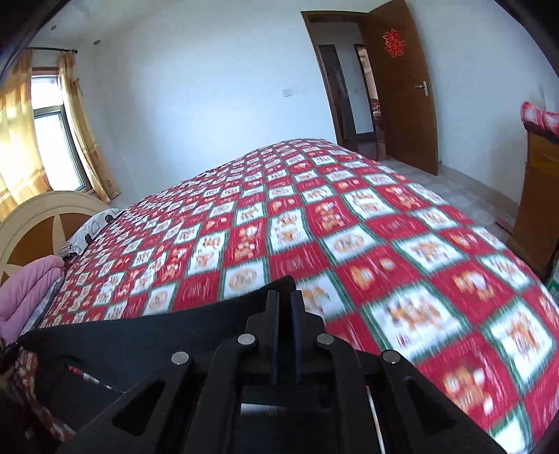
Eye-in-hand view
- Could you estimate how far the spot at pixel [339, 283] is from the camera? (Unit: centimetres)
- 28.3 centimetres
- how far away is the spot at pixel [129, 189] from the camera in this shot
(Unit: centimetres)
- 205.2 centimetres
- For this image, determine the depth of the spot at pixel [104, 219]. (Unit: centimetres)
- 114.0 centimetres
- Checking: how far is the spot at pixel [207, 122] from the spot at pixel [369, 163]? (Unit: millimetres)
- 1940 millimetres
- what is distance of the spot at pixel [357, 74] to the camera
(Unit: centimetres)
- 298.6 centimetres
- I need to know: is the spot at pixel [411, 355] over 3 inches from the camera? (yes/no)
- Yes
